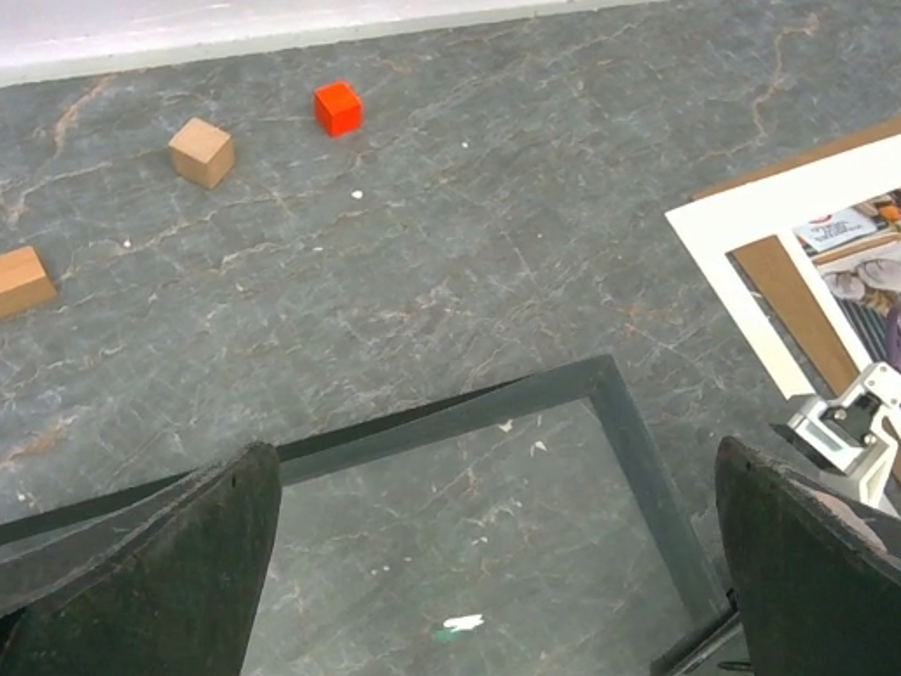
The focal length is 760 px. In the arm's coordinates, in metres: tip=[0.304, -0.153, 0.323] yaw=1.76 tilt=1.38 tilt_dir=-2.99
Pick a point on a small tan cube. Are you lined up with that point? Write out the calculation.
Small tan cube: pixel (201, 147)
Spot straight below the gripper: (397, 659)
Gap right in the picture ~ -0.152 m
Gap up in the picture ~ 0.311 m
Picture right, in the arm's axes = (cos(yaw), sin(yaw)) = (cos(1.76), sin(1.76)) = (-0.188, 0.982)
Picture up, in the arm's axes = (-sin(yaw), cos(yaw)) = (-0.982, -0.188)
Move = gap right * picture right + gap up * picture up = -0.152 * (-0.188, 0.982) + 0.311 * (-0.982, -0.188) = (-0.277, -0.208) m
Goal = tip + move = (0.304, -0.153) + (-0.277, -0.208) = (0.027, -0.361) m
Distance to move = sqrt((-0.277)**2 + (-0.208)**2) = 0.346 m
Lined up (within 0.02 m)? 0.346 >= 0.02, so no
